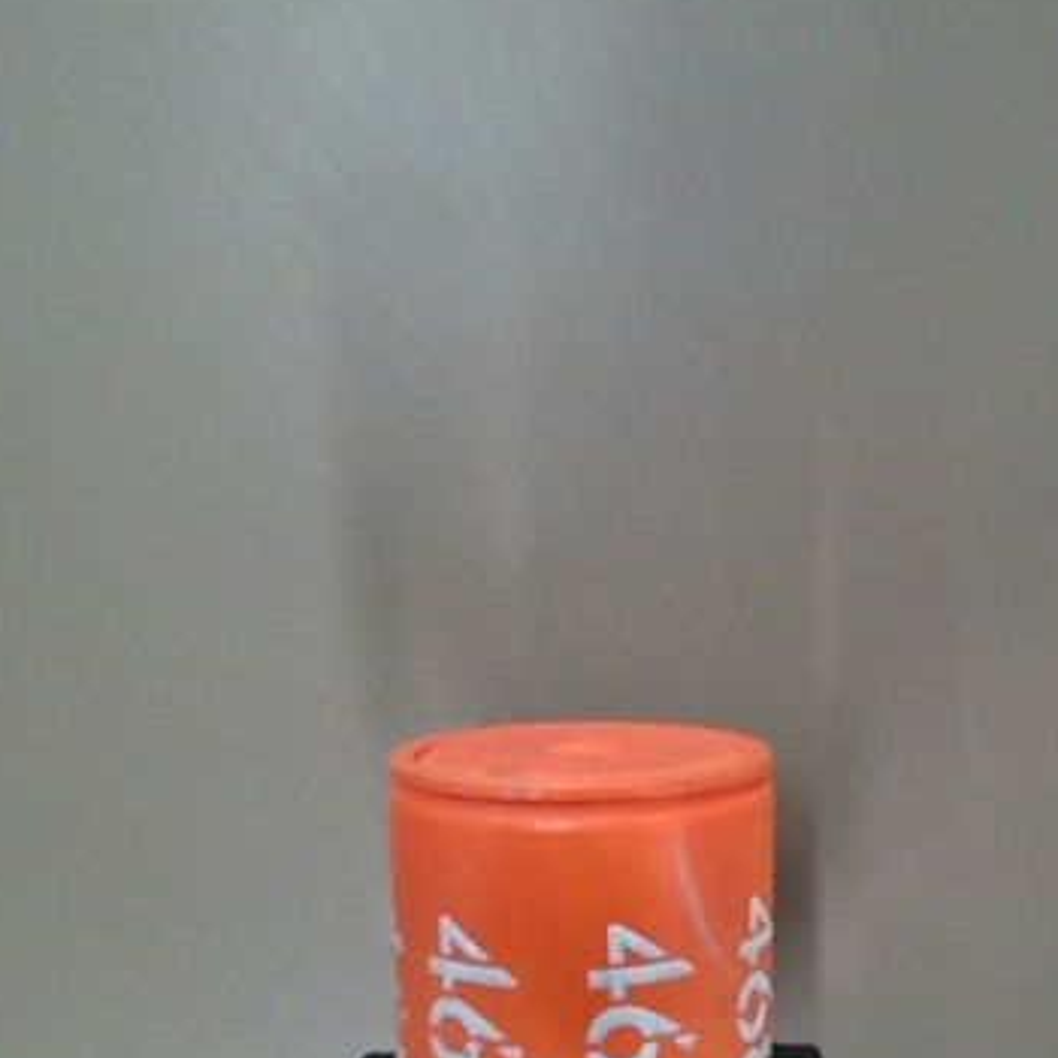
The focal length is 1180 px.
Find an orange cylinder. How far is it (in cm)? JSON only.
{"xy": [584, 920], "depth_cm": 11.9}
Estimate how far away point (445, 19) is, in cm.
18.3
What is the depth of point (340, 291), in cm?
18.7
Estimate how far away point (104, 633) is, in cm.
19.2
